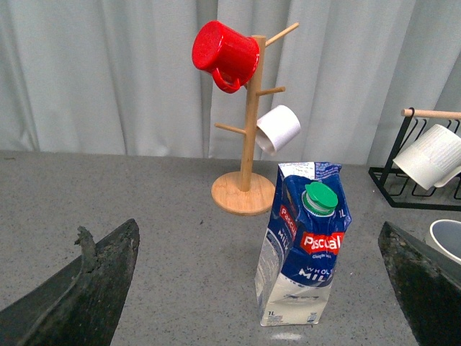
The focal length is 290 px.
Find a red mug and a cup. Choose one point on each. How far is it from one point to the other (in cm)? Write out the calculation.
Red mug: pixel (225, 53), depth ≈ 37.2 cm
Cup: pixel (431, 161), depth ≈ 50.5 cm
Gap across the image ≈ 38.7 cm
Depth gap = 50.5 - 37.2 = 13.3 cm
Straight-line distance = √(gap across the image² + depth gap²) = √(38.7² + 13.3²) = 40.9 cm
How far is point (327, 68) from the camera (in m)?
0.59
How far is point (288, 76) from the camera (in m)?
0.57
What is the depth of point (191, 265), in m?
0.43
